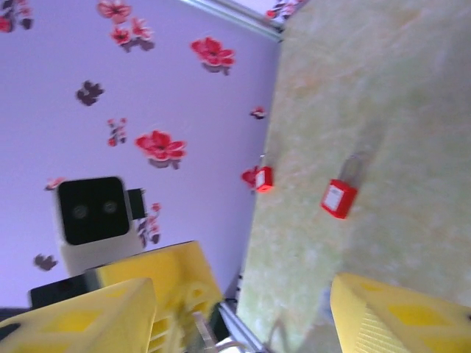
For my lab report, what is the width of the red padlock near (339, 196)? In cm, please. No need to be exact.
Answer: I'd say 4 centimetres.
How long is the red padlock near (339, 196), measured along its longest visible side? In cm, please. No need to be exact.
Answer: Somewhere around 9 centimetres.
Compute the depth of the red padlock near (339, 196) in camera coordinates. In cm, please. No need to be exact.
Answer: Close to 39 centimetres.
